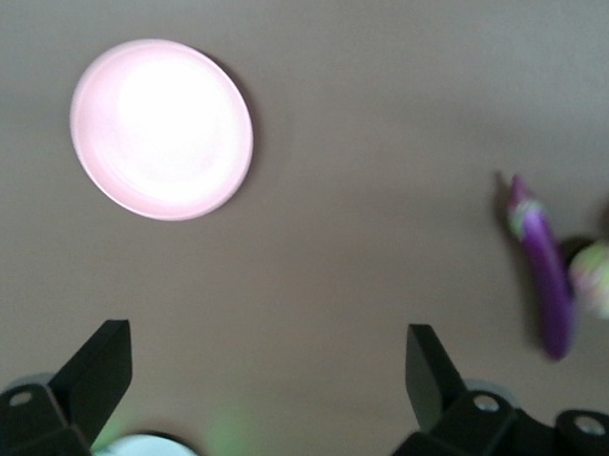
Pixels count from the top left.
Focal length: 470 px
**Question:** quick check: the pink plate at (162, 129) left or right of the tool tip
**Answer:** left

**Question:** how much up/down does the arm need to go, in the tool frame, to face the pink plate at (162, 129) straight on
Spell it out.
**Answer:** up: eight centimetres

